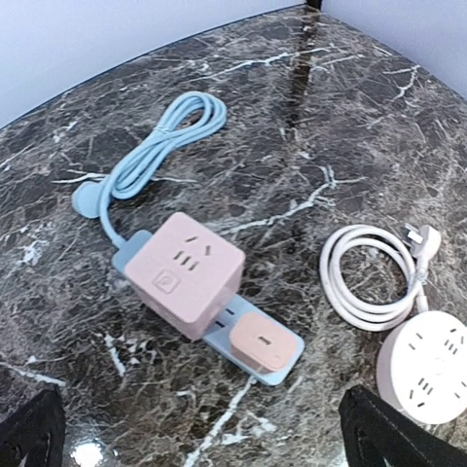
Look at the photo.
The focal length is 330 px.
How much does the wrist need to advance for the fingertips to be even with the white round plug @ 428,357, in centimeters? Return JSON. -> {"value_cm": 10}
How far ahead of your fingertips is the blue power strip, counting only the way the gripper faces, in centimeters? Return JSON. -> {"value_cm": 13}
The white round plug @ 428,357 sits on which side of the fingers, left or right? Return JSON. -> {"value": "right"}
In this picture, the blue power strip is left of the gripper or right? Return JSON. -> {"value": "right"}
